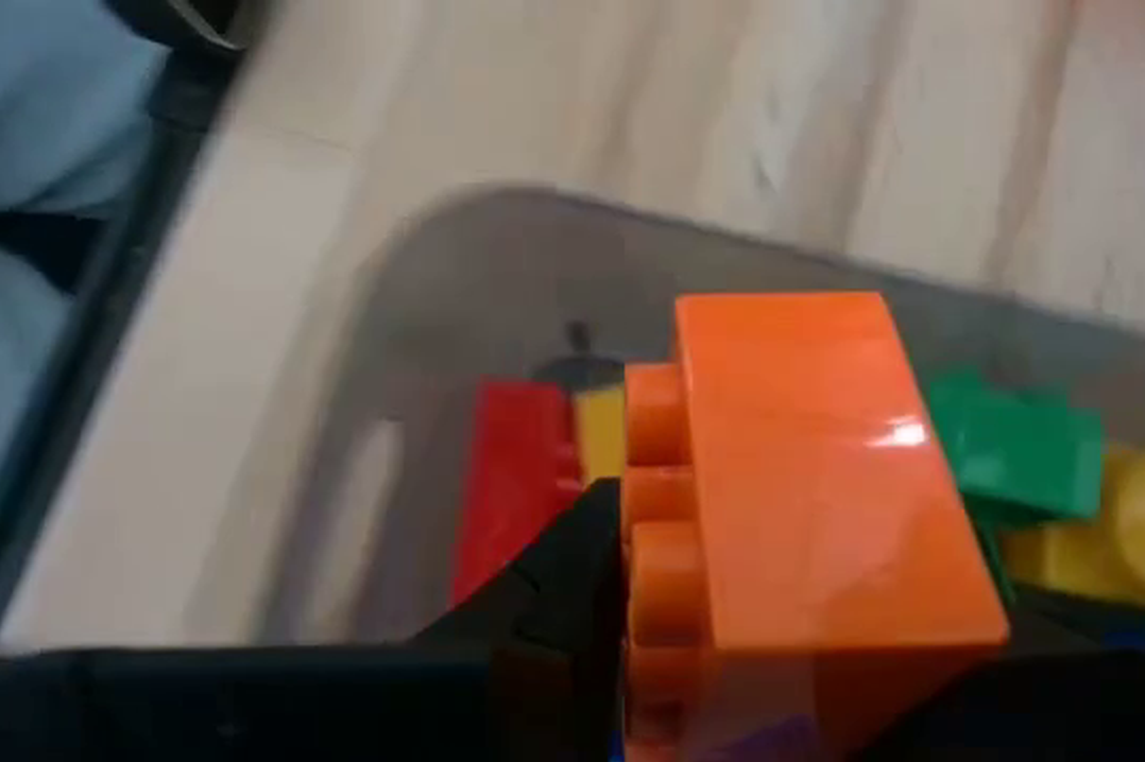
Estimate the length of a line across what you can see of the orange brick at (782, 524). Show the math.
True span ~ 3.1 cm
Edges: (625, 529), (967, 520)
Span in the image = sqrt((967 - 625)**2 + (529 - 520)**2) = 342 px
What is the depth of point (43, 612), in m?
0.179
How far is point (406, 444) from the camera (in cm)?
18.4
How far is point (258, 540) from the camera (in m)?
0.181
